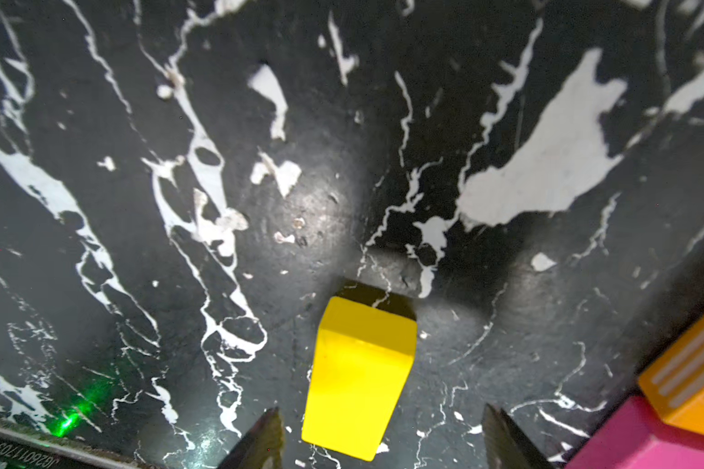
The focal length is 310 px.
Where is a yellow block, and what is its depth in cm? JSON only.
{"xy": [360, 378], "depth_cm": 9.8}
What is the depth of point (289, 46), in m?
0.070
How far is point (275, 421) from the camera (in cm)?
8.5
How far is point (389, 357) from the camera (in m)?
0.092
